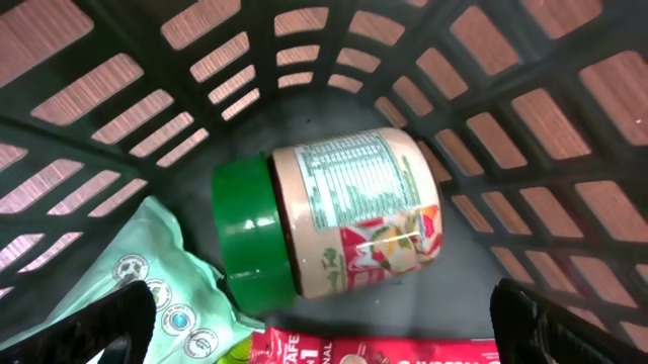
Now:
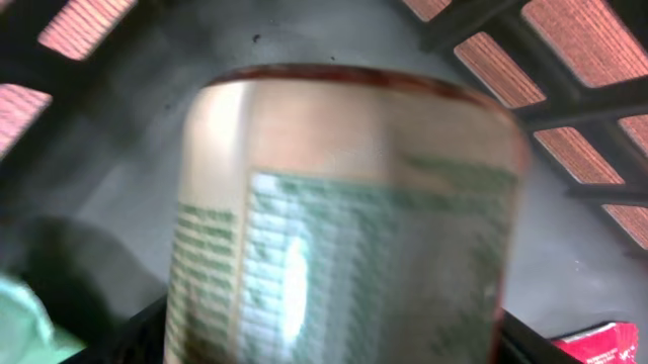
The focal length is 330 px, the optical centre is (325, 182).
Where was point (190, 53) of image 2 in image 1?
[277, 114]
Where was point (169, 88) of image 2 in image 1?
[262, 130]
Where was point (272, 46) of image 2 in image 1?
[319, 118]
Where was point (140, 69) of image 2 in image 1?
[251, 118]
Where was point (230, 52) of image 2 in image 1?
[297, 117]
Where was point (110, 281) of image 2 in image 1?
[204, 228]
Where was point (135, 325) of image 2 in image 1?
on the gripper
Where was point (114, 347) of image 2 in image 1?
on the gripper
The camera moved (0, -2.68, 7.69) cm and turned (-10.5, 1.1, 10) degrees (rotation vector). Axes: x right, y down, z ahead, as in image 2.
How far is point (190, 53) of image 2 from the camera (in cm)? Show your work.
Match in image 1: (277, 114)
Lens distortion: small
Corrected for the turn = (277, 114) rotated by (10.5, -1.1, -10) degrees = (250, 58)
Disparity in x = 250 - 190 = 60 px
Pixels from centre = 250 - 325 = -75 px
Depth = (focal length * move right - pixels from centre * move ahead) / disparity = (330 * 0 - (-75) * 7.69) / 60 = (0 - (-576.75)) / 60 = 576.75 / 60 = 9.6 cm
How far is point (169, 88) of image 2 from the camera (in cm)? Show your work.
Match in image 1: (262, 130)
Lens distortion: small
Corrected for the turn = (262, 130) rotated by (10.5, -1.1, -10) degrees = (239, 79)
Disparity in x = 239 - 169 = 70 px
Pixels from centre = 239 - 325 = -86 px
Depth = (focal length * move right - pixels from centre * move ahead) / disparity = (330 * 0 - (-86) * 7.69) / 70 = (0 - (-661.34)) / 70 = 661.34 / 70 = 9.4 cm
